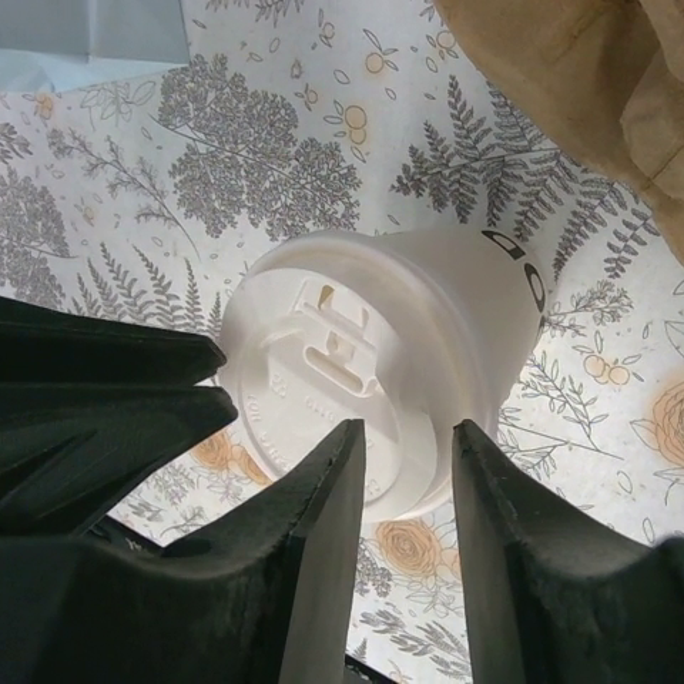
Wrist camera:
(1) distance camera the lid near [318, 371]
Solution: around 6.7 in
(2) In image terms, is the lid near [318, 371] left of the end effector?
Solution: yes
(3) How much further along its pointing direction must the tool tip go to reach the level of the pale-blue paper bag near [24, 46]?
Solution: around 6.2 in
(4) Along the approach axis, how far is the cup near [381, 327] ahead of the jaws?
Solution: around 0.8 in
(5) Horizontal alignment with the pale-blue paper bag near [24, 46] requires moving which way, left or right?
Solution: left
